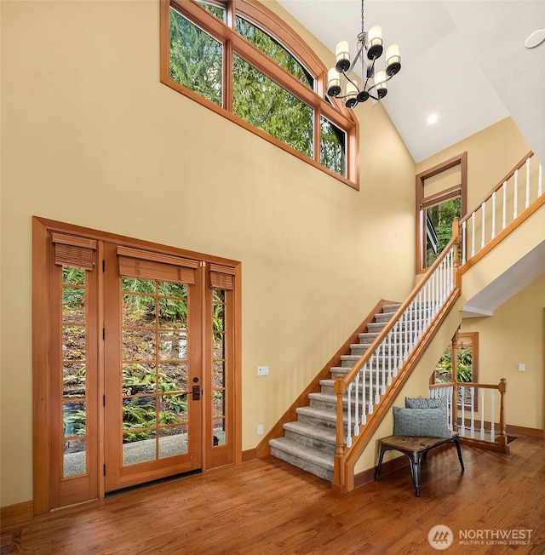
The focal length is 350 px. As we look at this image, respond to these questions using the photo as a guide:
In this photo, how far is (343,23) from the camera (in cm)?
559

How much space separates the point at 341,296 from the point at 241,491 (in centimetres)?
317

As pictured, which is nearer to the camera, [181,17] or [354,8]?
[181,17]

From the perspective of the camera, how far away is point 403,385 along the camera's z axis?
159 inches

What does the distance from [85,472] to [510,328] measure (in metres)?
6.47

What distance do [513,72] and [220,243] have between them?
301 centimetres

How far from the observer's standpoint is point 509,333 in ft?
19.9

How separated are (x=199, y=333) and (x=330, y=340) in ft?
7.45

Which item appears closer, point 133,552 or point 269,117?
point 133,552

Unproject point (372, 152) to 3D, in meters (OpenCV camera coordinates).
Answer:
(1.86, -2.31, 6.57)

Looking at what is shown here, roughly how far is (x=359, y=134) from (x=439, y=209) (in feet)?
7.90

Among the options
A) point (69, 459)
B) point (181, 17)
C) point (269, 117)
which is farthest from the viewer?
point (269, 117)

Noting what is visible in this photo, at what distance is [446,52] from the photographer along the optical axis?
5879 millimetres

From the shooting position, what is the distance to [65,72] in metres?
3.18

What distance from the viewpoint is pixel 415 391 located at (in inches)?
166

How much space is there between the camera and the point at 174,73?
4031 mm

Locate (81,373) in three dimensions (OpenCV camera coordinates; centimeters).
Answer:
(-169, 85, 313)

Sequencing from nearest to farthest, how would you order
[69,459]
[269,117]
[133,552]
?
[133,552]
[69,459]
[269,117]

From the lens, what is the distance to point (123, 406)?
3.34 metres

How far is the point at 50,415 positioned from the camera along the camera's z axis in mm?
2906

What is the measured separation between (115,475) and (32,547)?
828mm

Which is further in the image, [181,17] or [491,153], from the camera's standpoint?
[491,153]

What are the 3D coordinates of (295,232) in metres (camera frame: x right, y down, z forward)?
(0.33, -0.63, 5.03)
